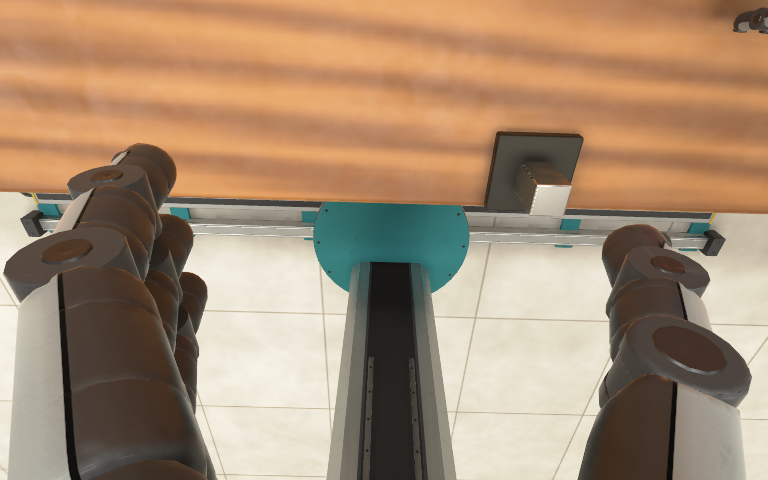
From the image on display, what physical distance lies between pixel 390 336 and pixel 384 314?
0.07m

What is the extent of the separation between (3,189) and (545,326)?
165.3 cm

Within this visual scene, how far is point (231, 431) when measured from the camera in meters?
2.06

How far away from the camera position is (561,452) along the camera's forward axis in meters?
2.13

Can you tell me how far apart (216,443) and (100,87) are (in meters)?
2.15

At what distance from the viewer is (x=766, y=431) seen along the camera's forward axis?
2.02 meters

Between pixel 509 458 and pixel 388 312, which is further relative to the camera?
pixel 509 458

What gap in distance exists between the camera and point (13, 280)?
0.210ft

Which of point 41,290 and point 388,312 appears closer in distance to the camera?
point 41,290

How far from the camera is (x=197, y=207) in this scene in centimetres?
135.0

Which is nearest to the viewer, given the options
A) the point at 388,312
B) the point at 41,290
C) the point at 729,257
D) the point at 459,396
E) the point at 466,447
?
the point at 41,290

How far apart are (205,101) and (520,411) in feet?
6.49

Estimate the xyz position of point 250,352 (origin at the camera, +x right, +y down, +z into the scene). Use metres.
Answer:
(-0.564, 0.475, 1.752)

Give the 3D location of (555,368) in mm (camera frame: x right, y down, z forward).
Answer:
(741, 555, 1791)

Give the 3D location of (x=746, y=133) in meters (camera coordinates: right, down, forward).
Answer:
(0.386, -0.114, 0.442)

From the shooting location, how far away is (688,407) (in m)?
0.07

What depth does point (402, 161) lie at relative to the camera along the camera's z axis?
0.46 metres

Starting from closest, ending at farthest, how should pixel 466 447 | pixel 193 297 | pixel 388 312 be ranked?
pixel 193 297, pixel 388 312, pixel 466 447

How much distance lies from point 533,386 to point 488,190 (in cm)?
165.6

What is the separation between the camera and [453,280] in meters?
1.54

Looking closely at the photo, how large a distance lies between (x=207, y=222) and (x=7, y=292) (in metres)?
0.92

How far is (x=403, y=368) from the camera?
34.15 inches

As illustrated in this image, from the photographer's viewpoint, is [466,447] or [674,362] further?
[466,447]
